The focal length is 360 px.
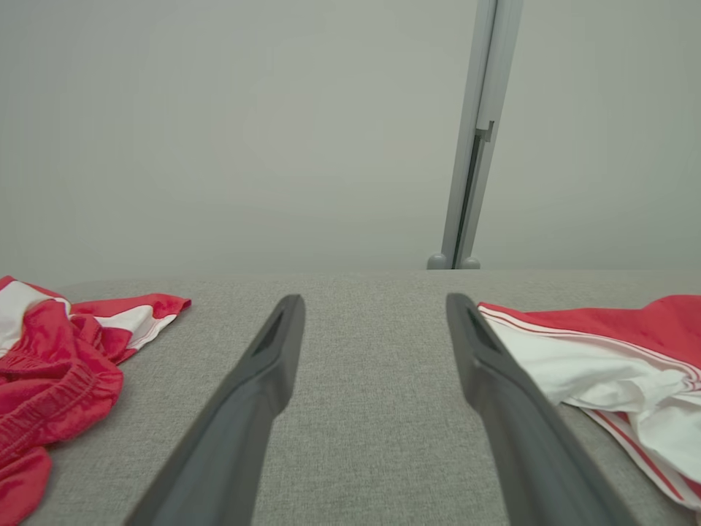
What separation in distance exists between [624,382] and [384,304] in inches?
8.02

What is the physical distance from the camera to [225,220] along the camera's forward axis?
2.333ft

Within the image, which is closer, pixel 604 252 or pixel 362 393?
pixel 362 393

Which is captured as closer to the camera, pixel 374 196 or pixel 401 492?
pixel 401 492

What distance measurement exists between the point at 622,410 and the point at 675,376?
0.136 feet

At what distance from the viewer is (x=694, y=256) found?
72.4 centimetres

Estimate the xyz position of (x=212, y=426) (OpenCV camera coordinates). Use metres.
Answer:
(-0.026, 0.031, 0.067)

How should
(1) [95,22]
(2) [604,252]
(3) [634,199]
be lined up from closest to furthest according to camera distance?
(1) [95,22] < (3) [634,199] < (2) [604,252]

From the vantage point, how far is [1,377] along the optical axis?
8.85 inches

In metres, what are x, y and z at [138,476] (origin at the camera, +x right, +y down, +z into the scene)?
(-0.115, 0.116, 0.195)

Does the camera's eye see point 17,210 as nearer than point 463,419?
No

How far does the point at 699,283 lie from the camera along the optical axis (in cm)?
40.0

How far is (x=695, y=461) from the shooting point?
169 mm

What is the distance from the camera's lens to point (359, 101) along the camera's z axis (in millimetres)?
614

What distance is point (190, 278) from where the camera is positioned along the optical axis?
41.2 cm

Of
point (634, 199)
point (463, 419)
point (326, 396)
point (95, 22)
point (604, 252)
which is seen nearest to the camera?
point (463, 419)

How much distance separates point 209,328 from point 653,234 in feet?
2.857

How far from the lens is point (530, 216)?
69.2cm

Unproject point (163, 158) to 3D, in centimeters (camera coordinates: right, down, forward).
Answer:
(-32.4, -18.2, 65.8)

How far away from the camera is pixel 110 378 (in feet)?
0.770

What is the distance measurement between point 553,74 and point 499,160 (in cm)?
15.9

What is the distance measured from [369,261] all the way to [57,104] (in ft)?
1.949

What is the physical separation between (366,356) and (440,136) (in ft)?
1.622
